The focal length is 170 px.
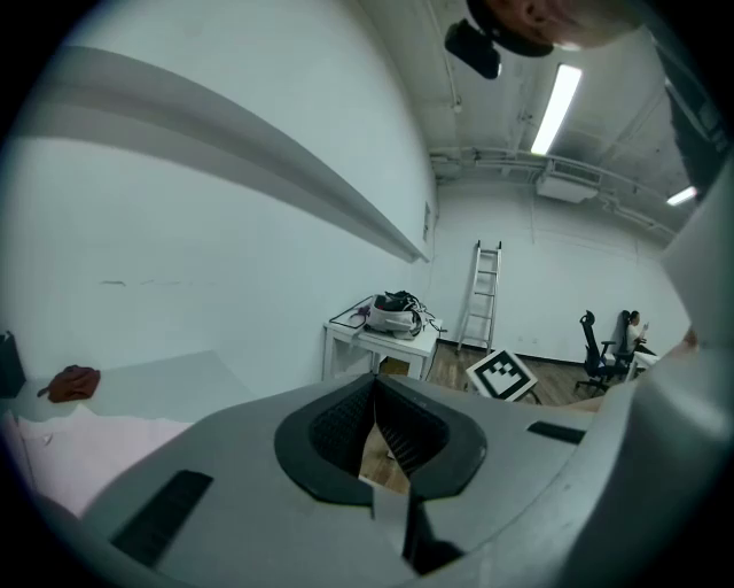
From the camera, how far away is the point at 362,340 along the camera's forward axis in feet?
2.768

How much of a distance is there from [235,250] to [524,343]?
355.2 centimetres

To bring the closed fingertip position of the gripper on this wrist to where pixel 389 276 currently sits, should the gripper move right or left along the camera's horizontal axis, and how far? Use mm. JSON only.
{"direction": "right", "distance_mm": 171}

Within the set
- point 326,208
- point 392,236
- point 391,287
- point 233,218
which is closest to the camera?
point 233,218

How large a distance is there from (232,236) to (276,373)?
1.996 feet

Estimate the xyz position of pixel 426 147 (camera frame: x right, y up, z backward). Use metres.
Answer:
(0.742, 1.960, -1.873)

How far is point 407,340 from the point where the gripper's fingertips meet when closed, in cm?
74.6

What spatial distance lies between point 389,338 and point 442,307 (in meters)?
2.332

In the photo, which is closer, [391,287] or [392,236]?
[392,236]

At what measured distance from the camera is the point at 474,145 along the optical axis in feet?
5.561

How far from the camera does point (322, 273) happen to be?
0.880 meters

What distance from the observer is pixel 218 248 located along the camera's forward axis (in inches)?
16.89

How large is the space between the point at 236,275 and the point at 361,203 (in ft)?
2.351

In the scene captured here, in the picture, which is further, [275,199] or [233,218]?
[275,199]

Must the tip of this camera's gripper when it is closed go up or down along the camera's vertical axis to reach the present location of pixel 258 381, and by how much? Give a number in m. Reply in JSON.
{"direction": "down", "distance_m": 0.328}

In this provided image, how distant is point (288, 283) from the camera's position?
2.301ft

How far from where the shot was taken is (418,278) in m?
2.660

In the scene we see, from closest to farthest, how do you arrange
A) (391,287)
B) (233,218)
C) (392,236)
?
(233,218) < (392,236) < (391,287)

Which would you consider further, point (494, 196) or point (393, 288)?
point (494, 196)

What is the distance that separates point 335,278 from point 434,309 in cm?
237.7

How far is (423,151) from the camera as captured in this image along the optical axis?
1.765 m

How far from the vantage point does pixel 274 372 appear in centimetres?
68.5

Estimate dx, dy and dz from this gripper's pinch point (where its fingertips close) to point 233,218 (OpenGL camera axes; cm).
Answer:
(-45.5, 29.3, -33.9)

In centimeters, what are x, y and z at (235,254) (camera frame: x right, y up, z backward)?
(-45.1, 12.7, -48.4)

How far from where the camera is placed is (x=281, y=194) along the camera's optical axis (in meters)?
0.580

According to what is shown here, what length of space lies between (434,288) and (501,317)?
1.236 metres

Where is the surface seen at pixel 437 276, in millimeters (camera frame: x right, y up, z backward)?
(1165, 287, -2912)
